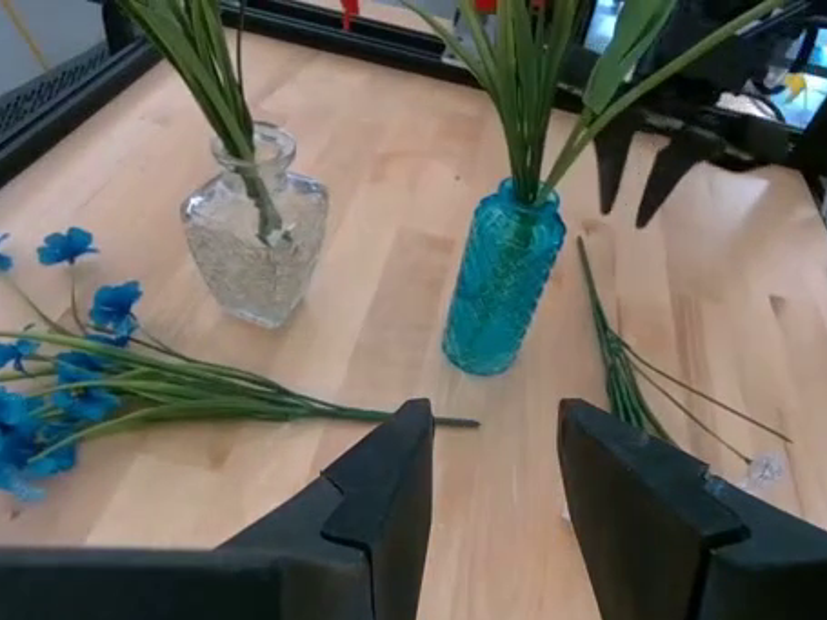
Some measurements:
[INFO] L/R of the blue spray located at [19, 371] w.r.t. gripper: left
[INFO] L/R of the teal vase located at [504, 273] w.r.t. gripper: right
[INFO] TCP advance needed to reach the teal vase located at [504, 273]: 240 mm
